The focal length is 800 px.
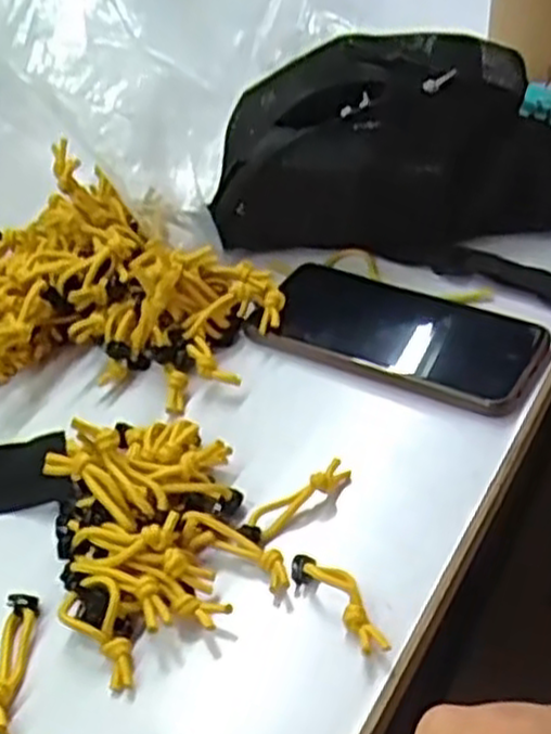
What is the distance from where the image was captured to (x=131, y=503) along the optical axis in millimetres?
347

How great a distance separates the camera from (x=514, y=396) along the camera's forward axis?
0.41 m

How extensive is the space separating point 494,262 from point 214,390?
0.20m

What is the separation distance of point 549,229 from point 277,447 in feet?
0.81

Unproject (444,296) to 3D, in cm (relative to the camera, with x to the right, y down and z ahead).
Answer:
(10.3, -4.1, 49.3)

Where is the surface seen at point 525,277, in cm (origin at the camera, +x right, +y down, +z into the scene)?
(15.4, -5.3, 49.5)

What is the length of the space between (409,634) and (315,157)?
0.32 meters

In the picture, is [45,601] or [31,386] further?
[31,386]

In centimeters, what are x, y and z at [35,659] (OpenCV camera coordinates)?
(-9.8, 12.0, 32.0)

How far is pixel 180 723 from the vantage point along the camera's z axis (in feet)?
0.95

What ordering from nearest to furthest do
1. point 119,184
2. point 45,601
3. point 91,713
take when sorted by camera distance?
point 91,713 < point 45,601 < point 119,184

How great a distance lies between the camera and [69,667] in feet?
1.03

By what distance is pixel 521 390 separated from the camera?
41.1 centimetres

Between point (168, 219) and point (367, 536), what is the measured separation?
262 mm

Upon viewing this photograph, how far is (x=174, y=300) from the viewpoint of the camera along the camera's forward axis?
1.539 ft

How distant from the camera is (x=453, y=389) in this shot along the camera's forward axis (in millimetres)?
413

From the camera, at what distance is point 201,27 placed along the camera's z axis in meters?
0.70

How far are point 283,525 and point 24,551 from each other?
4.64 inches

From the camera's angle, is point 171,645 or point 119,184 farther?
point 119,184

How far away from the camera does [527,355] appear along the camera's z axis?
1.410ft

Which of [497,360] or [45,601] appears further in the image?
[497,360]

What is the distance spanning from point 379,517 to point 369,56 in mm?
287

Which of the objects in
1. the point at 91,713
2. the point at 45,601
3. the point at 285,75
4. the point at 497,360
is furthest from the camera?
the point at 285,75
